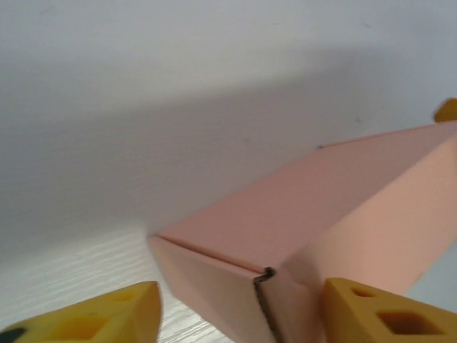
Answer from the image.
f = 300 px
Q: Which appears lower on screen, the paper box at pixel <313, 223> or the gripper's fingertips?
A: the gripper's fingertips
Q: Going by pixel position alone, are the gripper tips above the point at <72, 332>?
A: yes
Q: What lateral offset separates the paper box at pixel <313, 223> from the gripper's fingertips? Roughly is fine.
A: right by 2cm
